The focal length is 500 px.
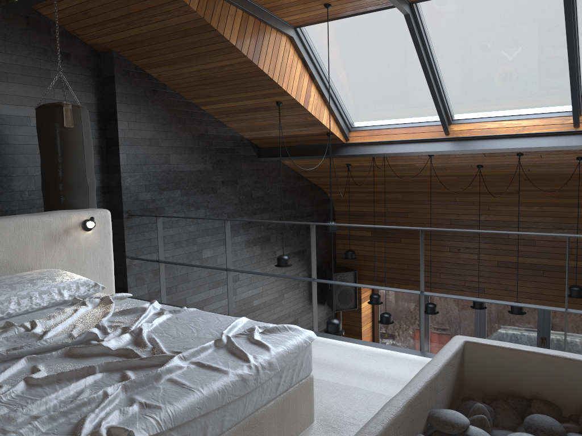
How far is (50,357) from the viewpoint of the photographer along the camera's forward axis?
2.03 metres

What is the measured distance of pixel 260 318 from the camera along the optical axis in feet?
24.5

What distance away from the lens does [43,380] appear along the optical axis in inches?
70.4

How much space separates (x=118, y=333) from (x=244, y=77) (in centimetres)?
360

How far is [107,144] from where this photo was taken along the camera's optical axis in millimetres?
5391

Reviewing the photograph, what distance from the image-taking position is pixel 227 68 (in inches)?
203

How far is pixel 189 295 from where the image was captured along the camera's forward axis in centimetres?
622

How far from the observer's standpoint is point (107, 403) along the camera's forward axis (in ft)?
5.20

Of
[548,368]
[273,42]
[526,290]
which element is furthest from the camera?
[526,290]

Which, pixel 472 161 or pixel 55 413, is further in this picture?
pixel 472 161

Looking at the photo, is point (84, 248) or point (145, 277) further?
point (145, 277)

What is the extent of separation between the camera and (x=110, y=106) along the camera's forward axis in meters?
5.31

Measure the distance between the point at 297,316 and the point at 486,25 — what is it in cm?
524

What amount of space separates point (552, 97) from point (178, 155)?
4137 mm

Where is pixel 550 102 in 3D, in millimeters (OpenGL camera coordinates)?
(2692, 1189, -5229)

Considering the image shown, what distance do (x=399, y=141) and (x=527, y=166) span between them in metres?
1.61

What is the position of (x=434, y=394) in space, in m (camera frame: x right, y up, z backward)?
(0.54, -0.67, -1.91)

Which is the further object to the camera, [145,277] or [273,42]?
[145,277]

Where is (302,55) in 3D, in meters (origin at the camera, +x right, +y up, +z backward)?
(0.13, 1.78, -5.58)

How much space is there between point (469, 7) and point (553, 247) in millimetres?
4152

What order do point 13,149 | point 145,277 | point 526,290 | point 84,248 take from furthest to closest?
point 526,290
point 145,277
point 13,149
point 84,248

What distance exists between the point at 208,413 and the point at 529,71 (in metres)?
4.72

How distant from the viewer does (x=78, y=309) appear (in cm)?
266
